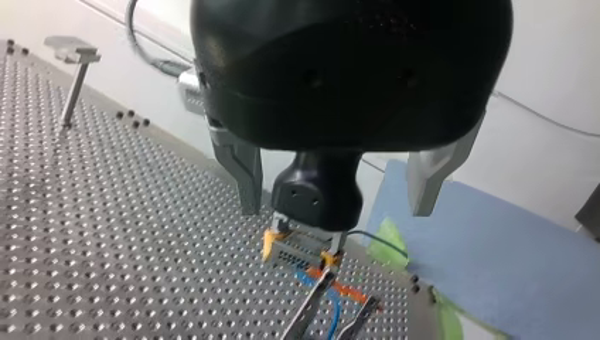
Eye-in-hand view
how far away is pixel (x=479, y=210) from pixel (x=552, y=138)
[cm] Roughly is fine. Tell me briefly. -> Roughly 38 cm.
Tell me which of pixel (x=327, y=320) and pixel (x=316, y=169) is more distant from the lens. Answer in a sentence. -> It would be pixel (x=327, y=320).
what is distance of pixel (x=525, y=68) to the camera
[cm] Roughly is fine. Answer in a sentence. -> I'd estimate 116 cm.
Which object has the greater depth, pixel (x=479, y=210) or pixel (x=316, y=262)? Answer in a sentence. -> I'd go with pixel (x=479, y=210).
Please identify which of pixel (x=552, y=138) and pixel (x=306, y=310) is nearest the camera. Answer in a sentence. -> Pixel (x=306, y=310) is nearer.
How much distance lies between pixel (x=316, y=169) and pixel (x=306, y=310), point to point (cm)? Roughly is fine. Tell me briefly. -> 13 cm
